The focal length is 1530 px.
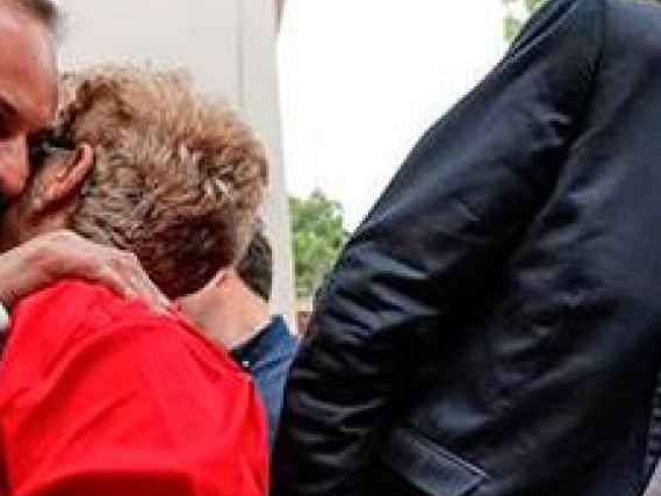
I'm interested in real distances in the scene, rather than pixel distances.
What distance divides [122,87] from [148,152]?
11cm

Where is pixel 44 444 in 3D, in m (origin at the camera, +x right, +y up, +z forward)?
(-0.25, -0.17, 1.34)

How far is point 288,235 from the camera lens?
17330 millimetres

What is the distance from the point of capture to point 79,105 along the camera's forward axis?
1.78m

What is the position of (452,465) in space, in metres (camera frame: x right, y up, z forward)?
(0.14, -0.26, 1.80)

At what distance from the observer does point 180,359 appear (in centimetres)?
142

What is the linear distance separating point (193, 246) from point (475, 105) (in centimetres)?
42

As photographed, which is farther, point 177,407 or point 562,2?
point 562,2

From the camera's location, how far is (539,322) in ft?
6.00

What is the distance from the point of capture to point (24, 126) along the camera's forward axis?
179cm

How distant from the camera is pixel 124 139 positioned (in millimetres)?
1723

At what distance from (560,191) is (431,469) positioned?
0.38 m

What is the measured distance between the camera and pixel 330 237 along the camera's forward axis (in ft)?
192

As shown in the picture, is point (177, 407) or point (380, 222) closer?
point (177, 407)

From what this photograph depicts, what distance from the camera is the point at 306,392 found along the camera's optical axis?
180 cm

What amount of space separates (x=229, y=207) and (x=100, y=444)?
18.9 inches

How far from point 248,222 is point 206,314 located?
1.12m

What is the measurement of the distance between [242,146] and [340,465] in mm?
384

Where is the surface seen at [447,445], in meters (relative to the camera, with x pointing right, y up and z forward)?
(0.14, -0.24, 1.82)

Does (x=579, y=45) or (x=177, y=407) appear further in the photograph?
(x=579, y=45)

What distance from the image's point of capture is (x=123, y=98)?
176 centimetres
